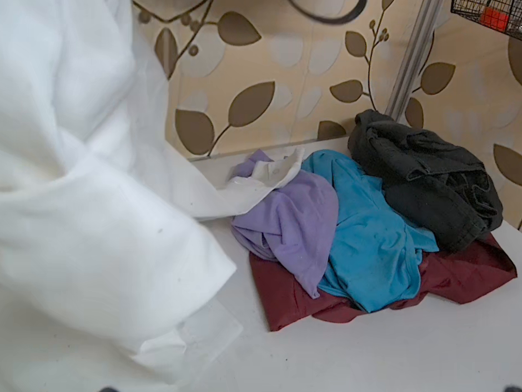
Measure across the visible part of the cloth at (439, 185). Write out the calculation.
Actual span ≈ 33.2 cm
Endpoints: (356, 116), (491, 229)
Span in the image = √((491 - 356)² + (229 - 116)²) = 176 px
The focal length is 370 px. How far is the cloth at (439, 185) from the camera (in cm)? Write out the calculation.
Depth = focal length · actual span / span in the image = 370 · 33.2 / 176 = 69.8 cm
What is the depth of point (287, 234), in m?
0.498
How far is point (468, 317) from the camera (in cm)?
52.8
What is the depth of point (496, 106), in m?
0.802
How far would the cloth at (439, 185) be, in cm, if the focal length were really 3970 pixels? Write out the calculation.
Depth = focal length · actual span / span in the image = 3970 · 33.2 / 176 = 748.9 cm
